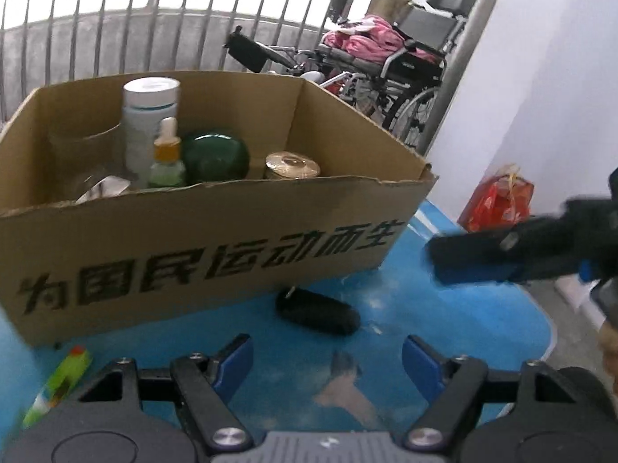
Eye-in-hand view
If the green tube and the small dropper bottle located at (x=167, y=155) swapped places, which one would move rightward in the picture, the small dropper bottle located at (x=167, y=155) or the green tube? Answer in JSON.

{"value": "the green tube"}

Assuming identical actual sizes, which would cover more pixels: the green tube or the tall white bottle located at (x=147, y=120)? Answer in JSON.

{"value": "the green tube"}

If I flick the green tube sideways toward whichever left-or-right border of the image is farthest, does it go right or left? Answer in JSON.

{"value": "right"}

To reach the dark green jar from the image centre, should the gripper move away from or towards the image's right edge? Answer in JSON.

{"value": "away from"}

